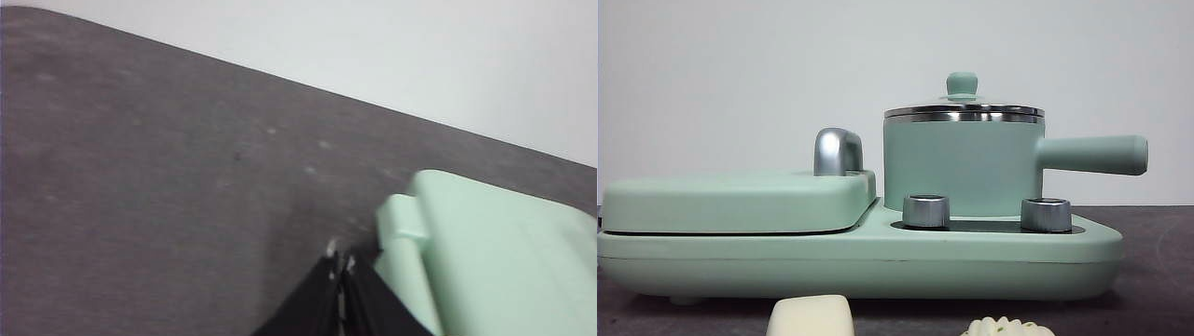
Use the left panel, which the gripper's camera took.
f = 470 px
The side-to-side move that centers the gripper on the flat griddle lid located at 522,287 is 100 mm right.
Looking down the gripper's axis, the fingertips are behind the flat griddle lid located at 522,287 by 117 mm.
